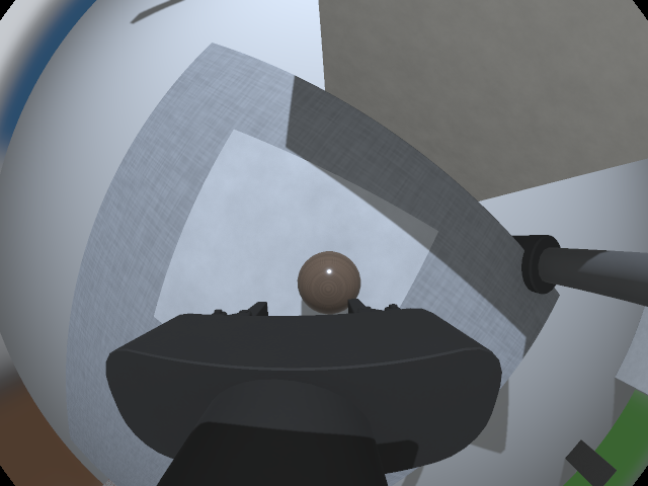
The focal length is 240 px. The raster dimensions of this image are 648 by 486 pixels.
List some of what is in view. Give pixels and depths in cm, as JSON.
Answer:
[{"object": "ball", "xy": [328, 282], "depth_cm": 22.2}]

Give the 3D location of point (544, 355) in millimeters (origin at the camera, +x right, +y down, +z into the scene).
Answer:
(1229, 630, 864)

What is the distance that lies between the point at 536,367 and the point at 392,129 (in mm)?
1449

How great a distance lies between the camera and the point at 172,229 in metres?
0.297

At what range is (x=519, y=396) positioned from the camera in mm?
873

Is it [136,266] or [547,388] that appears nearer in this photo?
[136,266]

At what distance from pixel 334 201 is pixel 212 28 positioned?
4.845 feet

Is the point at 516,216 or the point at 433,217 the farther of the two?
the point at 516,216

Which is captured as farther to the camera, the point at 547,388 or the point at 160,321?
the point at 547,388

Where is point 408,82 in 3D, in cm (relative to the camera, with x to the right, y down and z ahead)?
(23.1, -43.8, 54.1)

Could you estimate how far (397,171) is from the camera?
0.283 metres

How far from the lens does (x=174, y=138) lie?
295 millimetres

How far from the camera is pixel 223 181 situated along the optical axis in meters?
0.292

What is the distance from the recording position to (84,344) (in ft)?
1.027

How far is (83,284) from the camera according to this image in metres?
0.309

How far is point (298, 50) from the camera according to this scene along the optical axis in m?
0.892

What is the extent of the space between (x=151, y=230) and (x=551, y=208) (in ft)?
5.001

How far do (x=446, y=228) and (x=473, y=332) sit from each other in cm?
15.4
